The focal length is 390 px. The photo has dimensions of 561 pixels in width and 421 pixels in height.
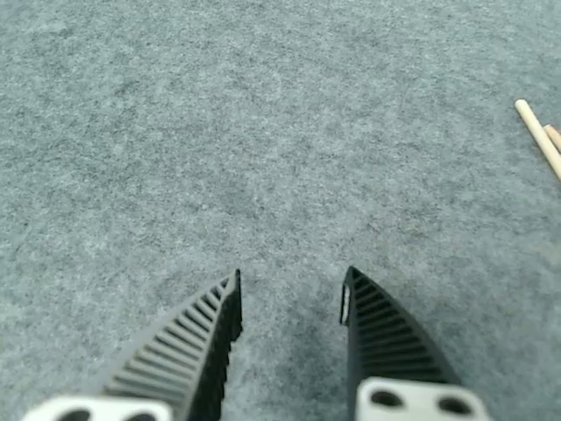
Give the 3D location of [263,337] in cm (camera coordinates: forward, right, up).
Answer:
(17.1, -0.7, -5.5)

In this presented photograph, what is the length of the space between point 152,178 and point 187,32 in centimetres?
11.7

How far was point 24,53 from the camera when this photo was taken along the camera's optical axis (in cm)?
25.8

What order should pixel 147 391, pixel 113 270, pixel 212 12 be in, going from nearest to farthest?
pixel 147 391 < pixel 113 270 < pixel 212 12

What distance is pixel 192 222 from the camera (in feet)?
0.649

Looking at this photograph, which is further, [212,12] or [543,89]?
[212,12]

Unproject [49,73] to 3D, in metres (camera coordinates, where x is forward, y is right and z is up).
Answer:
(0.249, -0.145, 0.086)

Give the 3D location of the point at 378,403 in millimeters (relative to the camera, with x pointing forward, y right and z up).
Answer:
(76, 19, -37)

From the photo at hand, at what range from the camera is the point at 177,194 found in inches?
8.09

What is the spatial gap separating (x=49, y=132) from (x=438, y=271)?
0.725 feet

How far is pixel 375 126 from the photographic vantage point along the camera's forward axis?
0.225m

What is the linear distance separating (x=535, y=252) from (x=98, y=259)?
0.206 meters

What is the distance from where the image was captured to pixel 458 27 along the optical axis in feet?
0.877

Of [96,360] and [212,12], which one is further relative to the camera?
[212,12]

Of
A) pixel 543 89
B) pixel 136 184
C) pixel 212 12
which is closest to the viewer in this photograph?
pixel 136 184

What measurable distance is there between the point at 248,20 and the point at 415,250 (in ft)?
0.632

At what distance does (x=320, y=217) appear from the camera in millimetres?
198

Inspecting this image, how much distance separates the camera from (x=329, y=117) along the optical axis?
0.754 ft

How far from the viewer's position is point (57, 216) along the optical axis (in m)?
0.200

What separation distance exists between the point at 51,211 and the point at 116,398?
0.153m

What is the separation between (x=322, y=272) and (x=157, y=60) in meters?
0.173

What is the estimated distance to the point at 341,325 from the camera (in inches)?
6.78
